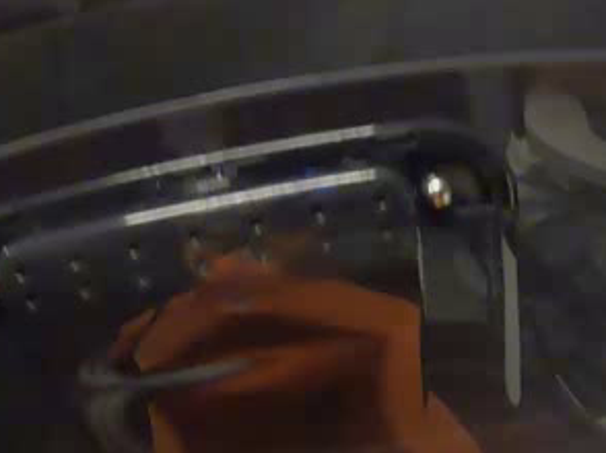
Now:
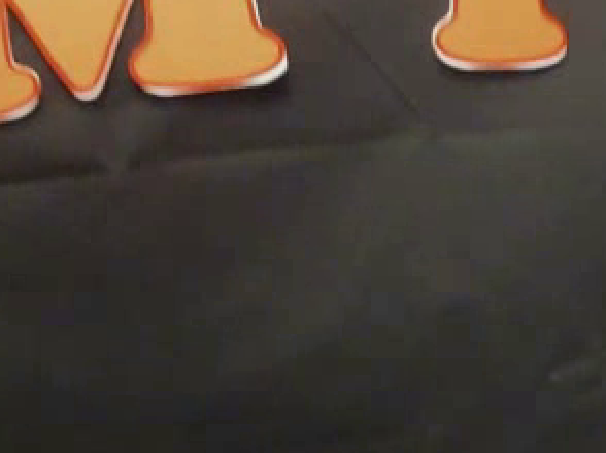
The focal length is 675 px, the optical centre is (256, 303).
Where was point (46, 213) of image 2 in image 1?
[1, 70]
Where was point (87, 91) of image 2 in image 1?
out of view
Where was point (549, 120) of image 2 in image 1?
out of view
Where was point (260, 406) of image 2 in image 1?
hidden
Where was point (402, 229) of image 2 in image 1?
[391, 51]
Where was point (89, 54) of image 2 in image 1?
out of view
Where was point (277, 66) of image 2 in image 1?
out of view
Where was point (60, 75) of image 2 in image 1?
out of view
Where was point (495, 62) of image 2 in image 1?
out of view
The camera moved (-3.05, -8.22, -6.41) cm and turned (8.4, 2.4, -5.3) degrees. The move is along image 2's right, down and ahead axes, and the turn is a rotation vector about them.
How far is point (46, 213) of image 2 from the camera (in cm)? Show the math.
Match in image 1: (1, 70)
Lens distortion: too large to triangulate
Depth: about 64.6 cm
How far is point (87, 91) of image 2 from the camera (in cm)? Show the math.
Match in image 1: out of view, so can't triangulate
Depth: about 60.4 cm
